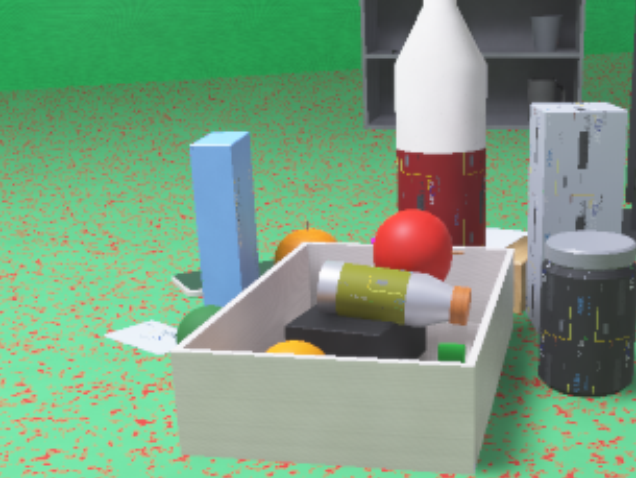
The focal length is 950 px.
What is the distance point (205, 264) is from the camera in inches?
34.75

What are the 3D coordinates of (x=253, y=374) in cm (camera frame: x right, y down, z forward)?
(-4.2, 8.8, 61.7)

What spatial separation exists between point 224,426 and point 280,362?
2.52 inches

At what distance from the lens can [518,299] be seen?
2.950 feet

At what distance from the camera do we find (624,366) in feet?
2.276

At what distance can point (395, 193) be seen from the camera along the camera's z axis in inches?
60.21

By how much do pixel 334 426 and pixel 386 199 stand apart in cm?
89.6

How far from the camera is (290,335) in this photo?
738mm

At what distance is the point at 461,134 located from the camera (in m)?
0.888

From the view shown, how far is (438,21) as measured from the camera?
34.76 inches

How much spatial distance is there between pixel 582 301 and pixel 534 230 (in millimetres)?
180

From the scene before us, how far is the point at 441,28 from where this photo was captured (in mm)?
881

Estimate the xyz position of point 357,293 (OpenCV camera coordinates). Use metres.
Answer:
(0.030, 0.042, 0.729)

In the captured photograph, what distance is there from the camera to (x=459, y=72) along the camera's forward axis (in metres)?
0.874

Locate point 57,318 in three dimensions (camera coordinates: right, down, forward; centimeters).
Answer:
(-25.4, 7.9, 96.0)
